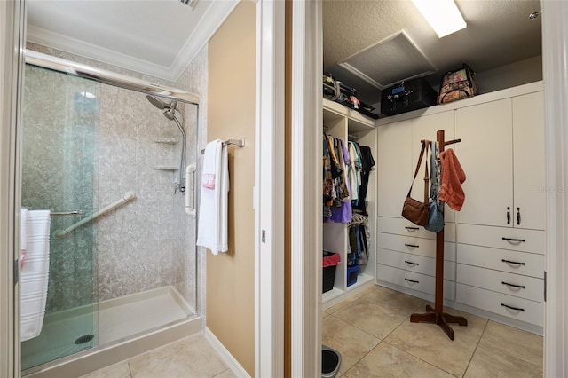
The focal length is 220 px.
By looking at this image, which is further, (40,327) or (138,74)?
(138,74)

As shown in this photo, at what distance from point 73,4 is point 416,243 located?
3.67 m

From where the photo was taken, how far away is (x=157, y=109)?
244 cm

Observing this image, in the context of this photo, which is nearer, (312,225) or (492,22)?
(312,225)

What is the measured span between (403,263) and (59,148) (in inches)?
132

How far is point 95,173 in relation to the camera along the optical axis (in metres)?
1.72

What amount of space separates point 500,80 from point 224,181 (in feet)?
9.75

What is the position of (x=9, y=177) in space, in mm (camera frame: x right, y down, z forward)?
(-773, -31, 627)

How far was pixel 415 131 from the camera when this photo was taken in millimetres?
2477

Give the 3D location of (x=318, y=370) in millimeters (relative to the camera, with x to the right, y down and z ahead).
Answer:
(169, 897, 1102)

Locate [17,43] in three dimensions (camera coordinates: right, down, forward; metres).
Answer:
(-0.77, -0.42, 0.64)

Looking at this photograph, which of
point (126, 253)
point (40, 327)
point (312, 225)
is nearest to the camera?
point (312, 225)

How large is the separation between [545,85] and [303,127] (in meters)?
0.74

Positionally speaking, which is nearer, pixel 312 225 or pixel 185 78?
pixel 312 225

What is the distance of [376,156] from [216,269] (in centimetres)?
225

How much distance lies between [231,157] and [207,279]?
104cm

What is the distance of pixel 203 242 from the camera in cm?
156

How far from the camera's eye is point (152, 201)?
2.44 meters

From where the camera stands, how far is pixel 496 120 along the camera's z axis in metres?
2.02

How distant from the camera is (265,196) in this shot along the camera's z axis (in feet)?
3.61

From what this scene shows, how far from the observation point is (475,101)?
2117mm

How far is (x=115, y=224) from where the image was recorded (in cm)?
223

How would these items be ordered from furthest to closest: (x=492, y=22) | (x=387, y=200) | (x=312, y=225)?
(x=387, y=200) > (x=492, y=22) > (x=312, y=225)
